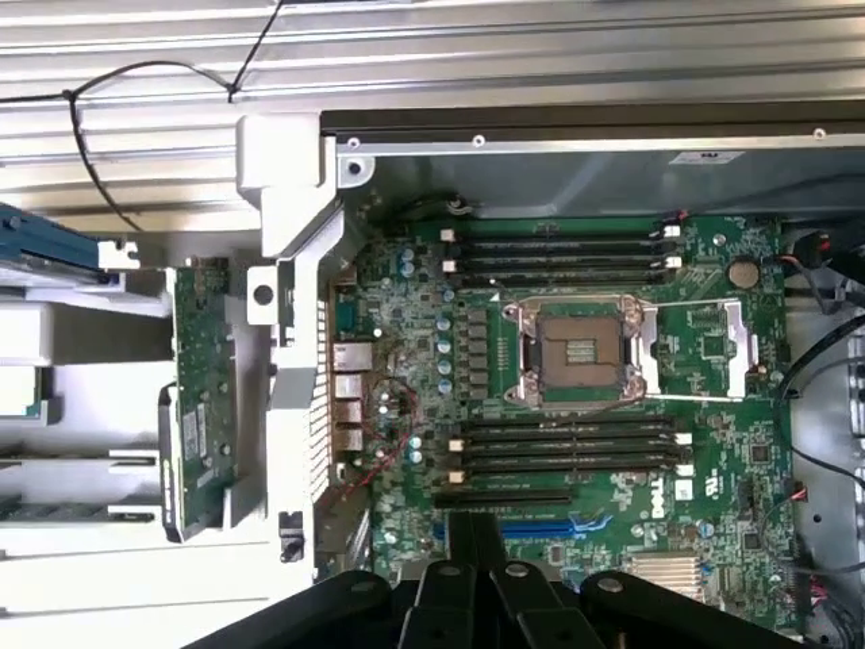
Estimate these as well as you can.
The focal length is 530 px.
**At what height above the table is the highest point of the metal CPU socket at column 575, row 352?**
~1.7cm

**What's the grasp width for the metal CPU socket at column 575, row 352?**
~5.7cm

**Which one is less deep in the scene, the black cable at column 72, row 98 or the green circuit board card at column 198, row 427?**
the green circuit board card

